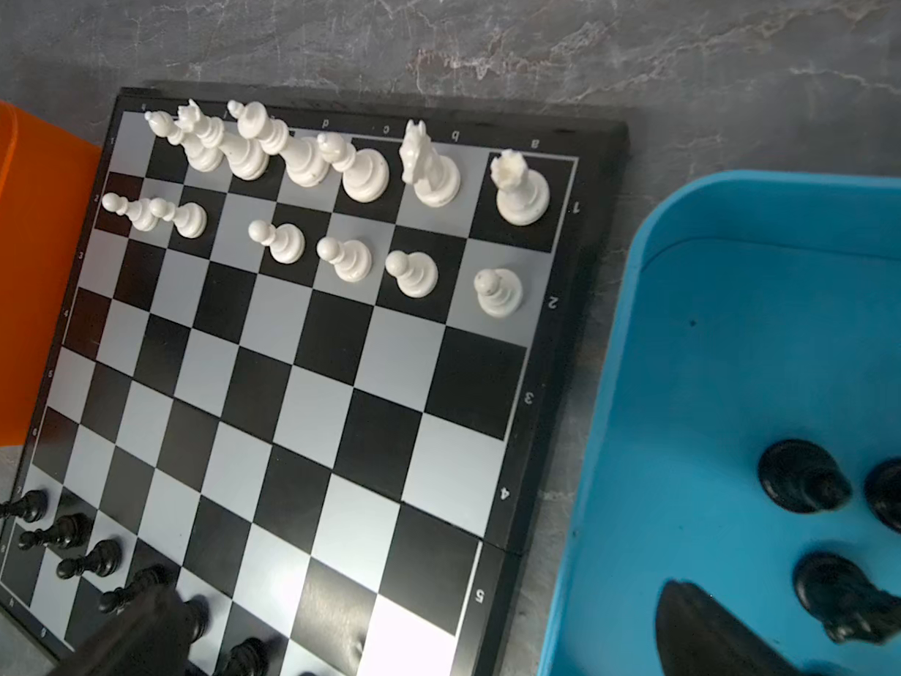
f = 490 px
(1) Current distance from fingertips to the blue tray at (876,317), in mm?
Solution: 153 millimeters
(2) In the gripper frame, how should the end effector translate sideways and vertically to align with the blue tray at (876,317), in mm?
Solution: Right: 135 millimeters; up: 25 millimeters
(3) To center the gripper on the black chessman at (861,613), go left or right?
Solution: Right
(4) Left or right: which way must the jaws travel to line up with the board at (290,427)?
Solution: Left
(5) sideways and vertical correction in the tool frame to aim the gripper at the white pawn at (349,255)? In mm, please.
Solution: Left: 25 millimeters; up: 24 millimeters
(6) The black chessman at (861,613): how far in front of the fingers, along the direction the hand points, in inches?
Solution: 0.5 inches
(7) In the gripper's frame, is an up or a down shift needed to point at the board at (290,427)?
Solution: Down
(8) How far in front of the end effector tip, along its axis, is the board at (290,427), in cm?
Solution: 10.5 centimeters
